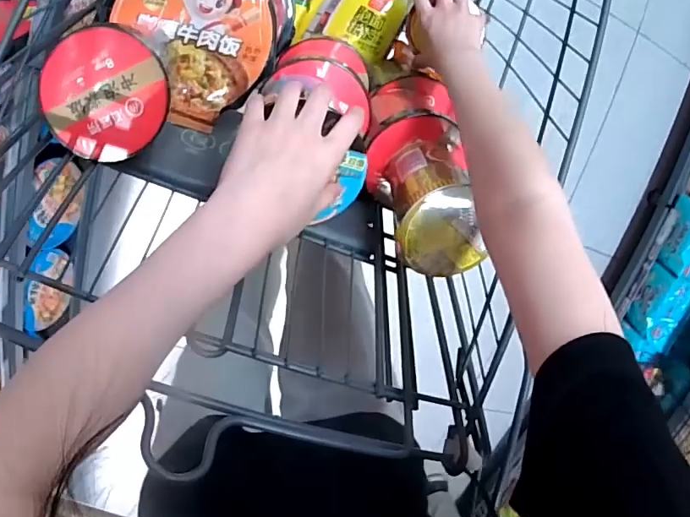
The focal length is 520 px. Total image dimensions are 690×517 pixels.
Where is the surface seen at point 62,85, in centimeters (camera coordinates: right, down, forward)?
(-22.6, -13.7, 35.4)

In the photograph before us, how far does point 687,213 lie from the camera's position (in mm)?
1104

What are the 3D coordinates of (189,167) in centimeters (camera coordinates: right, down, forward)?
(-14.3, -8.3, 46.1)

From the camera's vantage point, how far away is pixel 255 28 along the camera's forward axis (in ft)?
1.451

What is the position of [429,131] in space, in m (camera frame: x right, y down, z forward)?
(0.084, -0.125, 0.501)

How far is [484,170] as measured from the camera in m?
0.358

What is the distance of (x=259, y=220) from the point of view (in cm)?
29.3

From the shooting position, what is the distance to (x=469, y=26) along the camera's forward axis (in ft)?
1.633

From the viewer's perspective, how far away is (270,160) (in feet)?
1.026

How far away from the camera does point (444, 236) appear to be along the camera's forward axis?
43.3 cm

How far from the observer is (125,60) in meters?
0.354

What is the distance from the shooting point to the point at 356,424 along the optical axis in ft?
1.739
